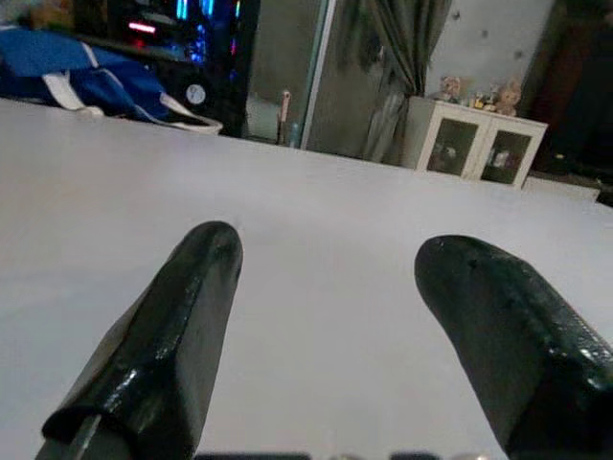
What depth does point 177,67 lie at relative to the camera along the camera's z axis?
1.00 meters

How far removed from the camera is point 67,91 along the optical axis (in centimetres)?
77.9

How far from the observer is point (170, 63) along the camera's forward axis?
3.281ft

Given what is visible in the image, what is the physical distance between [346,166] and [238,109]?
0.62 meters

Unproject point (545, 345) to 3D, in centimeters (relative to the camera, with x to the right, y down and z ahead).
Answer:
(3.9, 1.9, 6.2)

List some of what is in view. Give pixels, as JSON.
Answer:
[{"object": "white cabinet", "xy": [469, 148]}]

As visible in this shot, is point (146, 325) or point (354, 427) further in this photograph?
point (354, 427)

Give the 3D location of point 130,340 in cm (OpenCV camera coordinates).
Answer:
(-2.8, 1.8, 6.1)

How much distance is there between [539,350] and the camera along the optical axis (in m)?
0.06

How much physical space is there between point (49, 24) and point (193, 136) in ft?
2.32

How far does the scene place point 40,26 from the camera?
104.3 cm

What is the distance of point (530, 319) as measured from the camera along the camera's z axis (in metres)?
0.07

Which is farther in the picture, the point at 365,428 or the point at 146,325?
the point at 365,428

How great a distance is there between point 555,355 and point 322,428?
0.486 feet

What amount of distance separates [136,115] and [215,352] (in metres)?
0.88

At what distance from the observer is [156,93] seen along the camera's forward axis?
899mm

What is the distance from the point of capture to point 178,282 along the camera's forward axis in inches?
2.84

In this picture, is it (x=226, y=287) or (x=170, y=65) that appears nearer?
(x=226, y=287)
